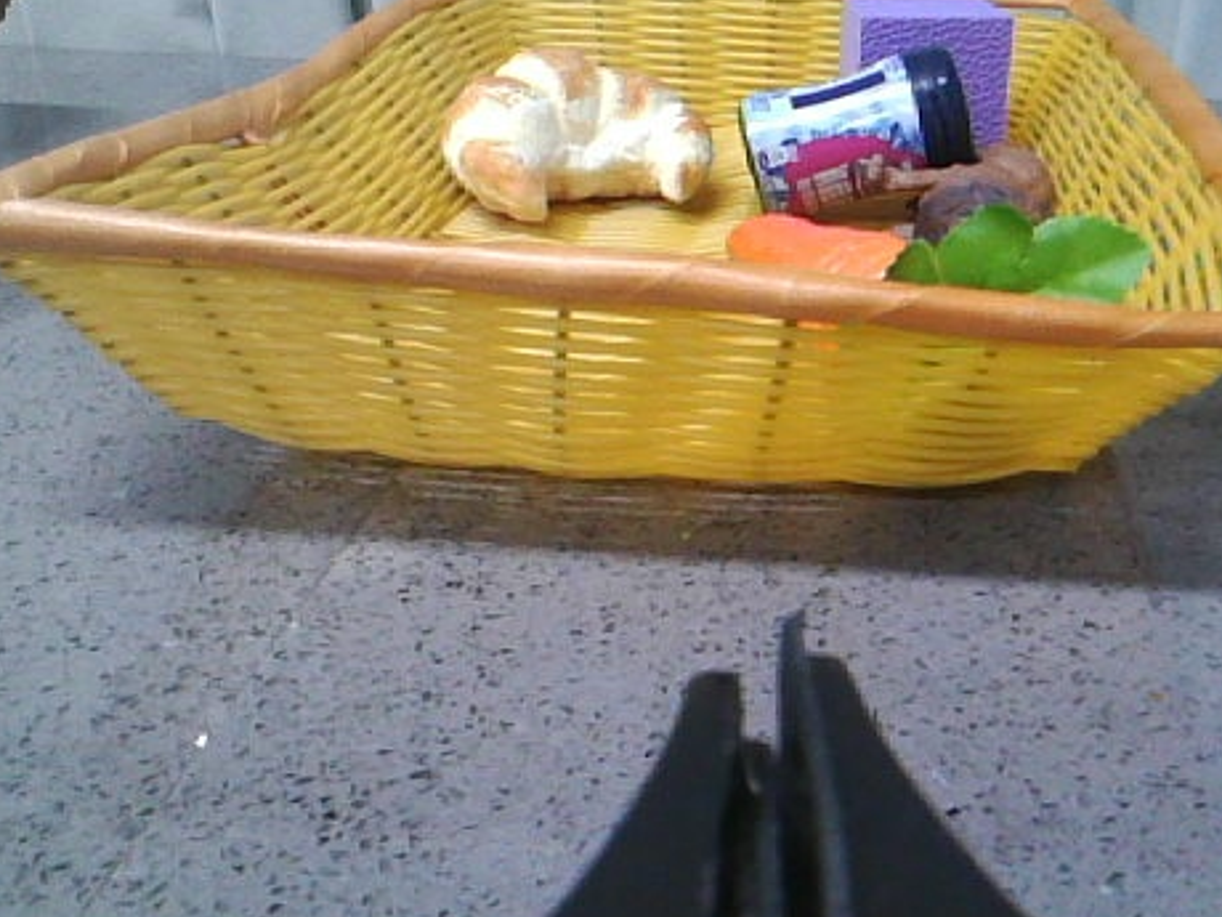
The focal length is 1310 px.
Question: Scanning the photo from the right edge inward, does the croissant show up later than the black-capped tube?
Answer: Yes

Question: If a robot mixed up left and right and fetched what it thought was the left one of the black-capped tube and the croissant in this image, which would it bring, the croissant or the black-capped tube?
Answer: The black-capped tube

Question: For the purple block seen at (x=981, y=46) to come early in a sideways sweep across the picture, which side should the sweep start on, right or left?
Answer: Right

